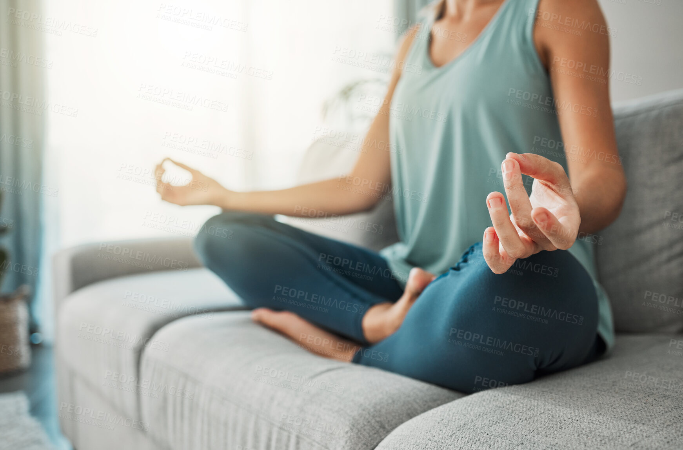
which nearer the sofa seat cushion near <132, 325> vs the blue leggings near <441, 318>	The blue leggings.
